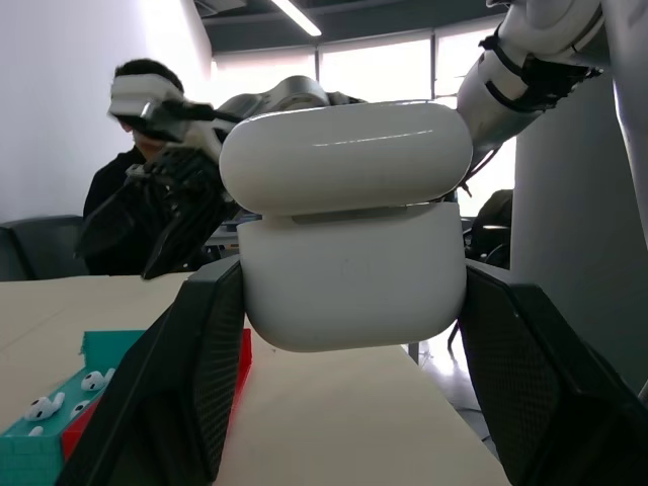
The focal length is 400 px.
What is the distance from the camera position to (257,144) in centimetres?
7.9

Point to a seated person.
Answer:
(109, 180)

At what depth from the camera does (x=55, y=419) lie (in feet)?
0.905

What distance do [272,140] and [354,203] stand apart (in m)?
0.021

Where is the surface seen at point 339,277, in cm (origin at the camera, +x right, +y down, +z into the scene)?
(0.3, 0.7, 8.6)

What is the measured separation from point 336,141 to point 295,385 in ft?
1.032

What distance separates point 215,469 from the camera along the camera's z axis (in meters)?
0.069

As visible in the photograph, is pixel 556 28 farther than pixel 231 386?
Yes

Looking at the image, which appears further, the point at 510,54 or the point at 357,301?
the point at 510,54

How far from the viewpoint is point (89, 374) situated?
339 millimetres

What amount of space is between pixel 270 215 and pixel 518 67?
296 millimetres

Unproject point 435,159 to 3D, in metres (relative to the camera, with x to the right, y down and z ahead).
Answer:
(0.022, -0.017, 0.078)

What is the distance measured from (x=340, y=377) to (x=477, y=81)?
0.289m

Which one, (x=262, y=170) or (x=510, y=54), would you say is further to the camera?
(x=510, y=54)

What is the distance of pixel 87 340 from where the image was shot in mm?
353

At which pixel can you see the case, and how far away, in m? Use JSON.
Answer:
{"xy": [349, 228], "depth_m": 0.087}

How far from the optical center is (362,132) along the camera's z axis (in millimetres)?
77

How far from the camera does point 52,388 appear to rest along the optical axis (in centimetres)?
34.4

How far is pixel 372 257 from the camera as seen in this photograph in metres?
0.085
